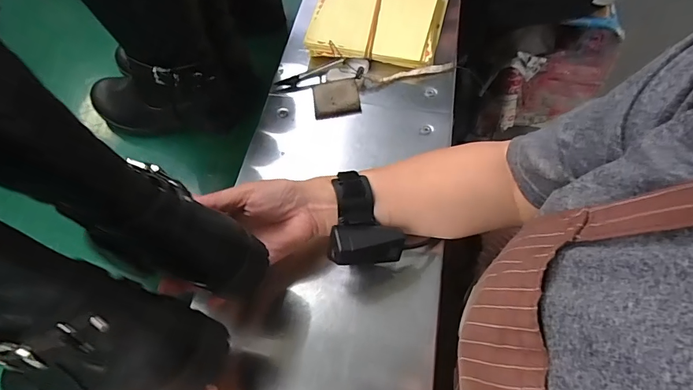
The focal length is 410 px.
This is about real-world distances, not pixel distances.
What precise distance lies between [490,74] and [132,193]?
1.137 metres

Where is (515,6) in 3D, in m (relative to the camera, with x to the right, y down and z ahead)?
(0.403, -0.454, 0.990)

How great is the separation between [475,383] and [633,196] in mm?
143

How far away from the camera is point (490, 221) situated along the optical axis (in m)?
0.417

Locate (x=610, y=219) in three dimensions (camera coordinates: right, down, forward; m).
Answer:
(0.147, 0.013, 0.235)

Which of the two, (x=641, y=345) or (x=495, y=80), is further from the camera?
(x=495, y=80)

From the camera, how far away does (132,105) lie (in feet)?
1.650

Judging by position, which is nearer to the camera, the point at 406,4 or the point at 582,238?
the point at 582,238

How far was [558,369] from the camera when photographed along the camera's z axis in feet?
0.752

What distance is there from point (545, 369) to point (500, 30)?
39.81 inches

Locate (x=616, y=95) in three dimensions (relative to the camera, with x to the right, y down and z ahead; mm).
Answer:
(183, -68, 284)

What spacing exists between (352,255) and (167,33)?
0.303 m

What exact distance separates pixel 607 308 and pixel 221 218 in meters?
0.247

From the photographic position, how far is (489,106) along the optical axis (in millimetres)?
1257

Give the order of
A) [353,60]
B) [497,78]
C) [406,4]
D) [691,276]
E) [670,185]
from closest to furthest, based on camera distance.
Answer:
[691,276]
[670,185]
[353,60]
[406,4]
[497,78]

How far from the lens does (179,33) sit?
1.378 ft

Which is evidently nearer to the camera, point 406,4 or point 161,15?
point 161,15

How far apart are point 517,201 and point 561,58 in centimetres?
87.4

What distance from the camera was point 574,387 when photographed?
0.706 feet

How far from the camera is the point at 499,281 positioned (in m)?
0.275

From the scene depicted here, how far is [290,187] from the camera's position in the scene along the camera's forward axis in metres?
0.379

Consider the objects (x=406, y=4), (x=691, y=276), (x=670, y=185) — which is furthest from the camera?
(x=406, y=4)

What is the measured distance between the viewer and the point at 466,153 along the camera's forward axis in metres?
0.425
